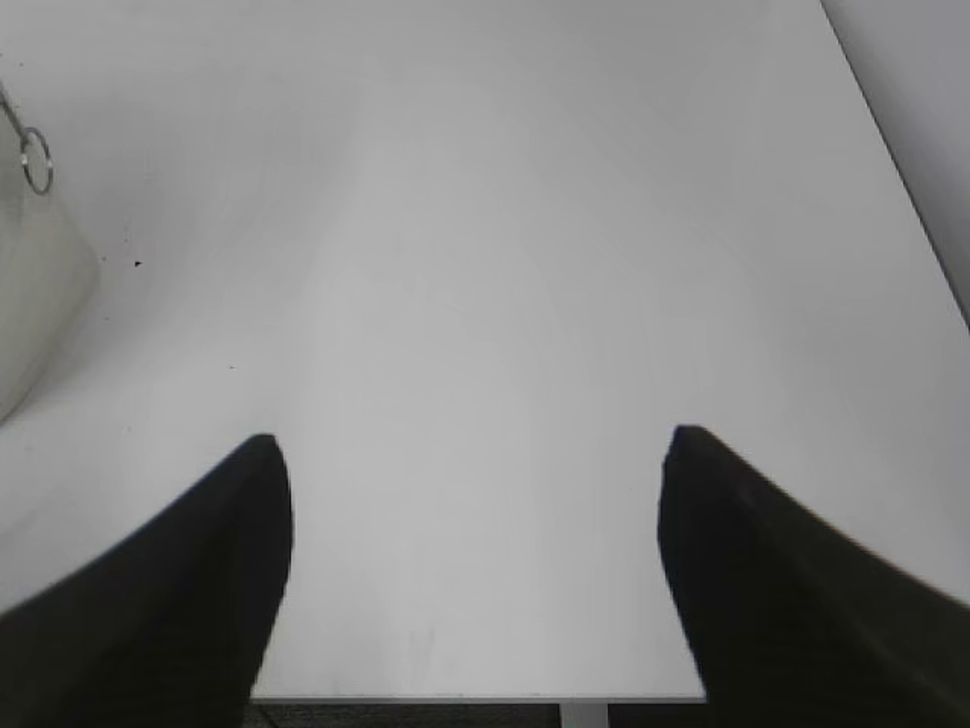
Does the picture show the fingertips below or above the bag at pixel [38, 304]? Below.
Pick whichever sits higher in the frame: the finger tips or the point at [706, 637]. The finger tips.
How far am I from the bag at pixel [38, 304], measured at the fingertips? 13 inches.
